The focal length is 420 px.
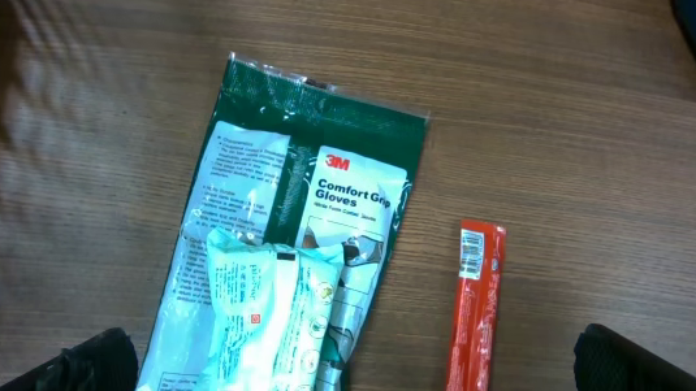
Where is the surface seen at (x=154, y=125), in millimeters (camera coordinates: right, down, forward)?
(-128, -46, 281)

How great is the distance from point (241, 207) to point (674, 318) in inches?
12.56

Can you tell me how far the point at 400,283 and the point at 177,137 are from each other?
0.178 m

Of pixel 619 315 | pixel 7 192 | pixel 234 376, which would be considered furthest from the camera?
pixel 619 315

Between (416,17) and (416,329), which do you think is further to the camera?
(416,17)

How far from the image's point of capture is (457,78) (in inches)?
12.07

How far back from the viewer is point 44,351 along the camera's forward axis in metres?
0.257

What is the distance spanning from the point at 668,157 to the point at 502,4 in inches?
6.80

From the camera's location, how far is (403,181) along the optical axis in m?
0.281

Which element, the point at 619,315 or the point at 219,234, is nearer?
the point at 219,234

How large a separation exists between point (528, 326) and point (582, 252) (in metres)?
0.067

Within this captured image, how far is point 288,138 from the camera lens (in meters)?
0.276

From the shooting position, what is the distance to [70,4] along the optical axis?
28.7 cm

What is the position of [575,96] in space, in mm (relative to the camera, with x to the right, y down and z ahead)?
(172, -75, 314)

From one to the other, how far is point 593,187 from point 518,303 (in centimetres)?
10.4

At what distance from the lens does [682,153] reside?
1.041ft

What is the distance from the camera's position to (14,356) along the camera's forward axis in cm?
25.5

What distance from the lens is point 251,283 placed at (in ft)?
0.772

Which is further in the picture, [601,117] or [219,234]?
[601,117]

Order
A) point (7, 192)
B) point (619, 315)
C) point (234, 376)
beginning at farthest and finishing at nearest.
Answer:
point (619, 315), point (7, 192), point (234, 376)

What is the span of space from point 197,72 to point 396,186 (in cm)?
15.5

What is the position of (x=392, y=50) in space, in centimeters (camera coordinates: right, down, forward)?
(3.2, -10.5, 30.5)

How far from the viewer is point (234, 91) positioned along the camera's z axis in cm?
28.1
